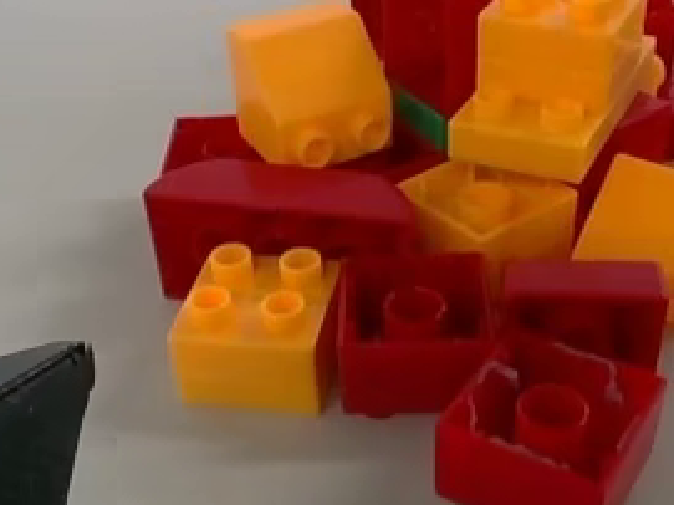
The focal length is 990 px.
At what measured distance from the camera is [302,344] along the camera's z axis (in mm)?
191

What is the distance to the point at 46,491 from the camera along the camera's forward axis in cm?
8.7

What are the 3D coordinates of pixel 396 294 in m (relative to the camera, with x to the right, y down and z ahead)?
(0.012, 0.009, 0.197)

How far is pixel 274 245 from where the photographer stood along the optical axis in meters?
0.217

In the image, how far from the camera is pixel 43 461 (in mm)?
86

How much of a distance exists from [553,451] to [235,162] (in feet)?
0.360

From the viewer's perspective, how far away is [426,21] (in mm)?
225

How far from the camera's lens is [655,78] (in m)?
0.240

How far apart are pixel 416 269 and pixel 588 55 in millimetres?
56

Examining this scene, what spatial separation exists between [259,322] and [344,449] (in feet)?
0.101

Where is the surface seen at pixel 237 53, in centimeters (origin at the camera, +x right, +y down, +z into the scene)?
(-2.4, -4.8, 24.1)

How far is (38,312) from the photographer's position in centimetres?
24.1

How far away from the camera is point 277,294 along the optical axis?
20.1 centimetres

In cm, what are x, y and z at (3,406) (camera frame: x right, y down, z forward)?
(-2.6, 1.2, 7.7)

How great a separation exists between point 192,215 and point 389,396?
62 millimetres

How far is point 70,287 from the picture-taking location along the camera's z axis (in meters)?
0.248

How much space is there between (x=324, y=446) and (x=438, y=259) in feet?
0.147
